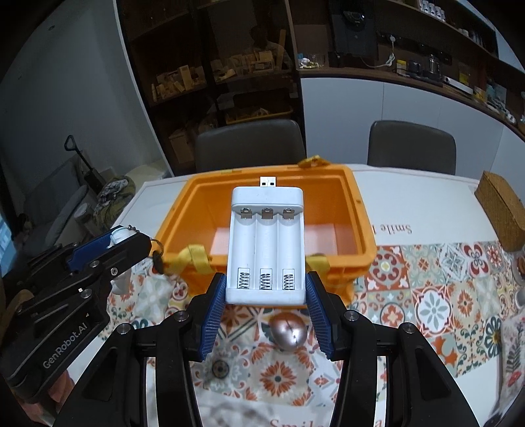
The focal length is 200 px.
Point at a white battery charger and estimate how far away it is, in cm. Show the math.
Pixel: (265, 273)
Opposite edges: (229, 241), (304, 241)
Size in the image = 304 - 229 = 75 px
Actual size ≈ 4.7 cm
Depth = focal length * actual size / size in the image = 200 * 4.7 / 75 = 12.5 cm
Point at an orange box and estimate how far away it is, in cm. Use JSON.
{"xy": [208, 206], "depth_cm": 40.1}
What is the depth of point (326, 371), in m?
0.234
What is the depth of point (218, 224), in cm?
43.8
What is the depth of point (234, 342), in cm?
28.8
